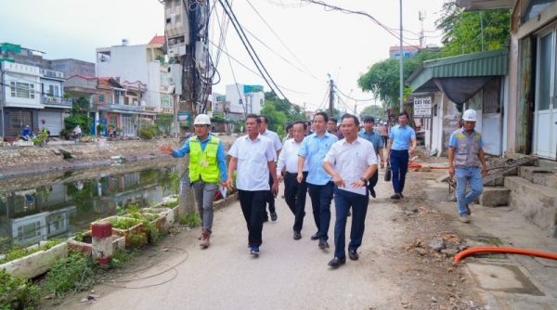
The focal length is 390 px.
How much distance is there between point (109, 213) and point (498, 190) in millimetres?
10945

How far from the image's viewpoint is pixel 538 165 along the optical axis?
6.97 m

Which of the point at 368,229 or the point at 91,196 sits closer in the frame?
the point at 368,229

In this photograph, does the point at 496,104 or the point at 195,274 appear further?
the point at 496,104

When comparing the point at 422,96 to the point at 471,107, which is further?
the point at 422,96

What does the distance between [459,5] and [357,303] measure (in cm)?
783

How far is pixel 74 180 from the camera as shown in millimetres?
21016

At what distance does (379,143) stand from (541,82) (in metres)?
3.20

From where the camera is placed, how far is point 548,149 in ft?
22.5

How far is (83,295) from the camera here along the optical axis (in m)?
3.85

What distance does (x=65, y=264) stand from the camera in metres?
4.27

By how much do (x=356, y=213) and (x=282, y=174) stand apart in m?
1.79

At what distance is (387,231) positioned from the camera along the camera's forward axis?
5848 millimetres

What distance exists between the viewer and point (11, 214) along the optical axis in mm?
13664

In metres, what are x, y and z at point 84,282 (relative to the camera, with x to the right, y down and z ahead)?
(-2.02, 1.32, 4.09)

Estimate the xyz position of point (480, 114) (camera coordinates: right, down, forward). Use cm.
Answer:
(540, -108, 1054)

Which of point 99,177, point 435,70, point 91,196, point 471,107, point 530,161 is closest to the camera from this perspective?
point 530,161

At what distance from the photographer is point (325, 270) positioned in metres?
4.26

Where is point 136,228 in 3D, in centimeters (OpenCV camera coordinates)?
(-189, 99, 526)

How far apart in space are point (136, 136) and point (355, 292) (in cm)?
3955

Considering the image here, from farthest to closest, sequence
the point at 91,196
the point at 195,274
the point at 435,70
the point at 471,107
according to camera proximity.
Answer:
the point at 91,196 > the point at 471,107 > the point at 435,70 > the point at 195,274

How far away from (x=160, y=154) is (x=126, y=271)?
107ft

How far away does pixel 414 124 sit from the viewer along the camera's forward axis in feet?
88.2
